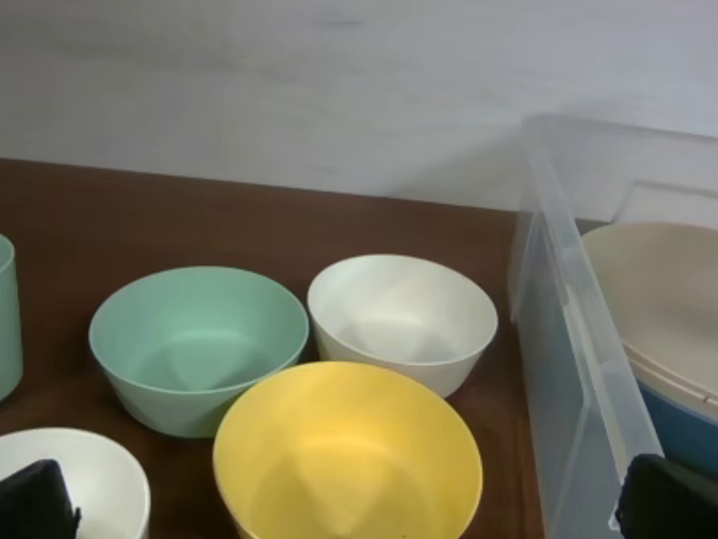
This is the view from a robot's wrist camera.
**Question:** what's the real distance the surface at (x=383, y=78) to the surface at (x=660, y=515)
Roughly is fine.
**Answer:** About 21 inches.

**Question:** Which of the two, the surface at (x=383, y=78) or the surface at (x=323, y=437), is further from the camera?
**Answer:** The surface at (x=383, y=78).

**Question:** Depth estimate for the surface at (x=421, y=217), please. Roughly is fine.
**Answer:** About 23 inches.

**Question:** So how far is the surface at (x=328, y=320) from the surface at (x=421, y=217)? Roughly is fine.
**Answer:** About 10 inches.

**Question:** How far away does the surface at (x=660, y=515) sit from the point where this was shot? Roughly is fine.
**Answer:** About 3 inches.

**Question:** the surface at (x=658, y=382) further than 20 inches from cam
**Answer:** No.

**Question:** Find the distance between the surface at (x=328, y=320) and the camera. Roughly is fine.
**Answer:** About 15 inches.

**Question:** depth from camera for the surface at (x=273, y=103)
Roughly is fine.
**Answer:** About 23 inches.

